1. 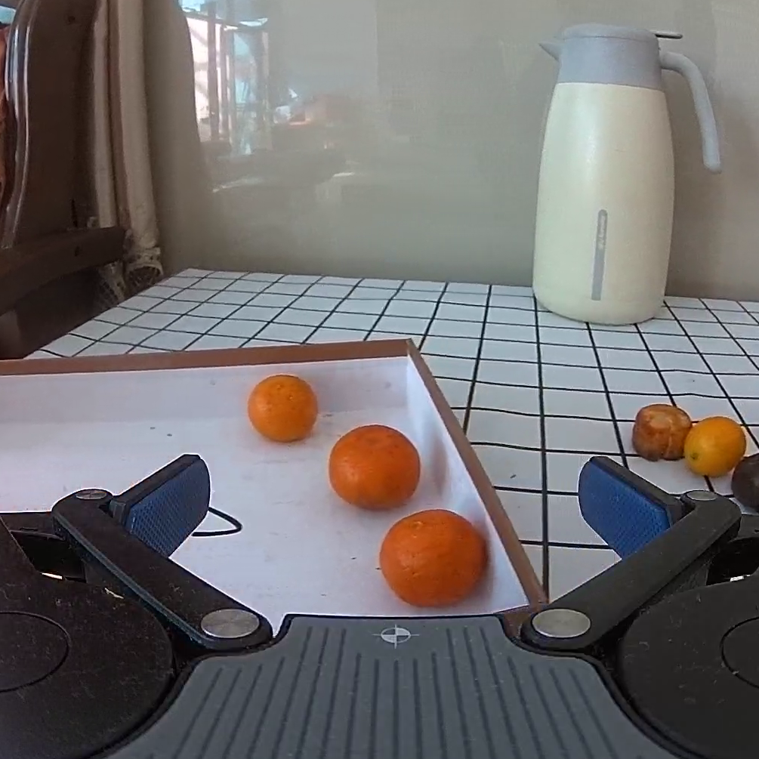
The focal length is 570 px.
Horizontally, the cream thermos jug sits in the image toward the right.
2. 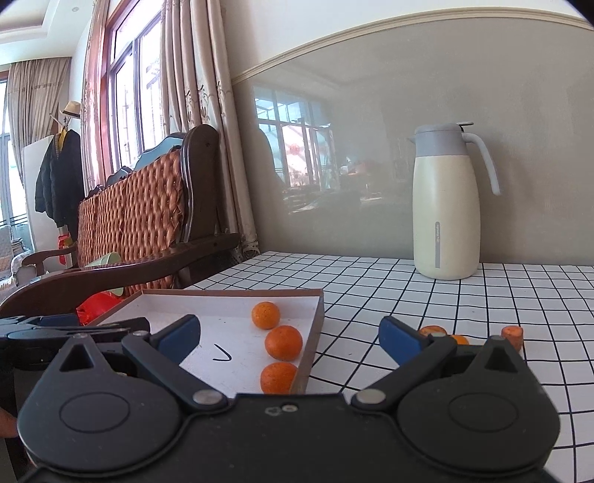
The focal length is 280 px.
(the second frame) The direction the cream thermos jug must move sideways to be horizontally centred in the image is left.
